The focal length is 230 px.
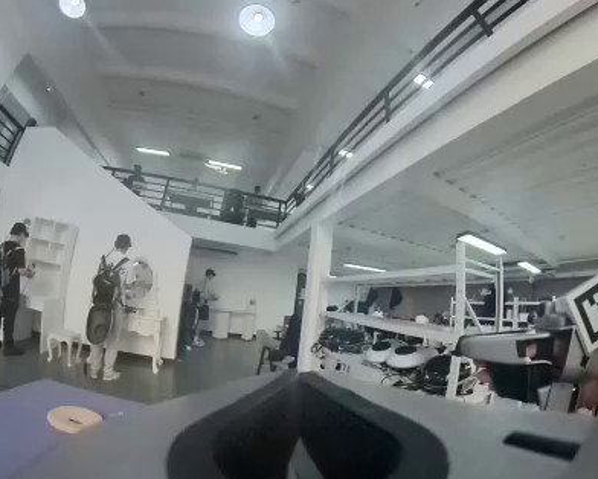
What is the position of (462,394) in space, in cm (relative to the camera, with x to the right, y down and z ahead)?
(113.0, 103.4, 116.1)

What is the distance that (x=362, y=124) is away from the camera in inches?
124.95

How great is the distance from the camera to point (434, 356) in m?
1.496

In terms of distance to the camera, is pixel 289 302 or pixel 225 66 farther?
pixel 289 302

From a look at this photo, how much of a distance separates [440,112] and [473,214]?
5.298 feet

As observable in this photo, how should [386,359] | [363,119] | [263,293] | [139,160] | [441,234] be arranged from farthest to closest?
[139,160] → [263,293] → [441,234] → [363,119] → [386,359]

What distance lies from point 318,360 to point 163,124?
7268mm

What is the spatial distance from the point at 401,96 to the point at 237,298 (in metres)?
5.388

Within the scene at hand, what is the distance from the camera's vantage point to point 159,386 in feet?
7.167

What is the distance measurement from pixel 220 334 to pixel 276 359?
10.569ft

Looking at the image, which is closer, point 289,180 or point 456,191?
point 456,191

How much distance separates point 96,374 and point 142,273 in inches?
61.47

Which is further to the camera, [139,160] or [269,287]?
[139,160]

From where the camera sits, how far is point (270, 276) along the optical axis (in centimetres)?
617.6

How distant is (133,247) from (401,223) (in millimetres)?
4244

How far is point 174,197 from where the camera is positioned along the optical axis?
4.956 m

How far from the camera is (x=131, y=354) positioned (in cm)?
292.6

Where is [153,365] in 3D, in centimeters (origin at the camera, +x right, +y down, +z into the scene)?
(-201.9, 170.3, 256.4)

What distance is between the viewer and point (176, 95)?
502.9 centimetres

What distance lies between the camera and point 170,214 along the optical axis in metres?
4.602

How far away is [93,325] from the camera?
1982 mm

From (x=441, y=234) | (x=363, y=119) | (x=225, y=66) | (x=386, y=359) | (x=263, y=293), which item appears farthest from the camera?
(x=263, y=293)

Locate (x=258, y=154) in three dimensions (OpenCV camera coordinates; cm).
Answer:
(-133.5, -283.8, 742.8)
